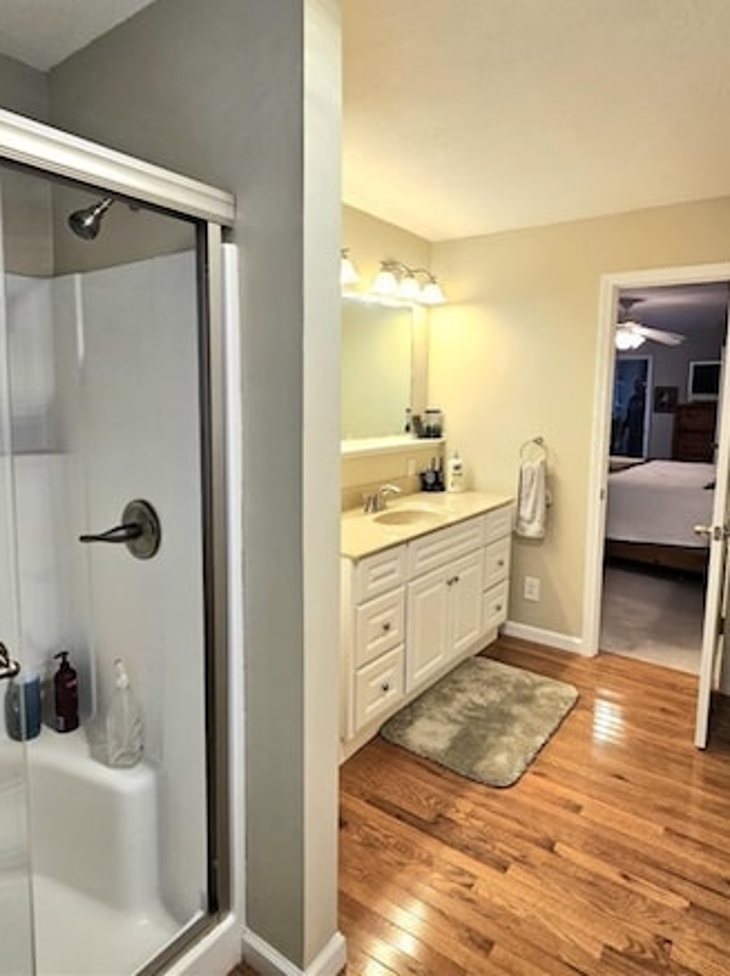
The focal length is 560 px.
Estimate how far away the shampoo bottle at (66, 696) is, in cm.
171.7
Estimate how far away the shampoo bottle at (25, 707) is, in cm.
159.1
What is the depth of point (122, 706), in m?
1.571
